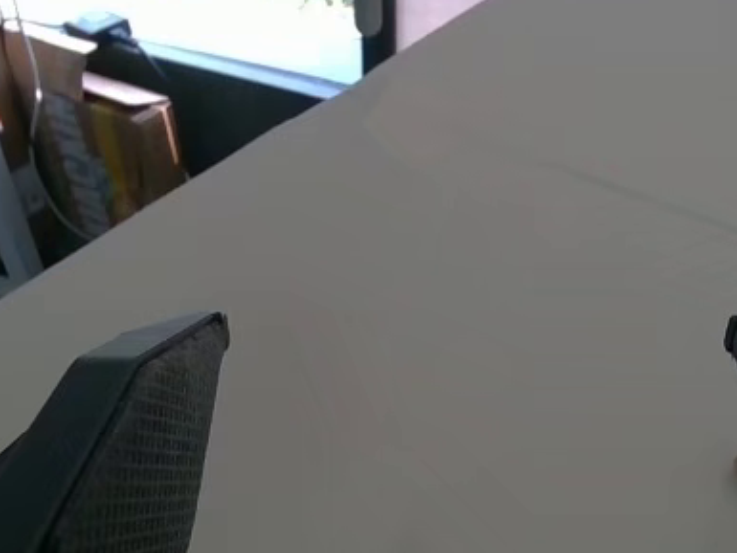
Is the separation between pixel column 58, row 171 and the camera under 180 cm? yep
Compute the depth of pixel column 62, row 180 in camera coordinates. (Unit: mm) The camera sees pixel column 62, row 180 at a depth of 1323 mm.
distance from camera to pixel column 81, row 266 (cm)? Pixel column 81, row 266 appears at a camera distance of 28.4 cm.
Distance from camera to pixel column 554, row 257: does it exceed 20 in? nope
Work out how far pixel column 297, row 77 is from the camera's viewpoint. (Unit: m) The distance from the camera to pixel column 297, row 77 is 1.103 m.
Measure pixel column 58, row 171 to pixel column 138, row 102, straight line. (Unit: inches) The 3D distance between pixel column 58, row 171 and pixel column 138, row 102 comes to 9.6 in.
